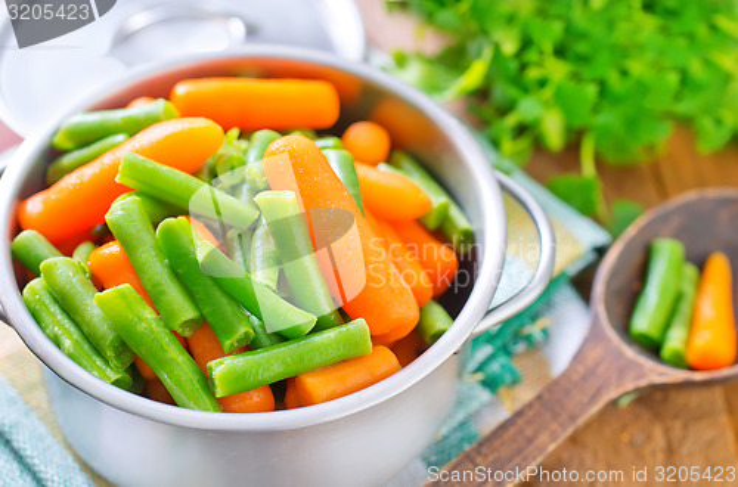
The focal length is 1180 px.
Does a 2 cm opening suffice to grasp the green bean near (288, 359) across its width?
yes

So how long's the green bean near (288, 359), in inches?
It comes to about 1.7 in.

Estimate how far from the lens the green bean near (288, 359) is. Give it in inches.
The depth is 12.4 in.

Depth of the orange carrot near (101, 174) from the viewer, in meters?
0.341 m.

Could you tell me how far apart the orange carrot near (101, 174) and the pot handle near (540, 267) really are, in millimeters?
Around 131 mm, point to point.

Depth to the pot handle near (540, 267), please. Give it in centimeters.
Its depth is about 34.5 cm.

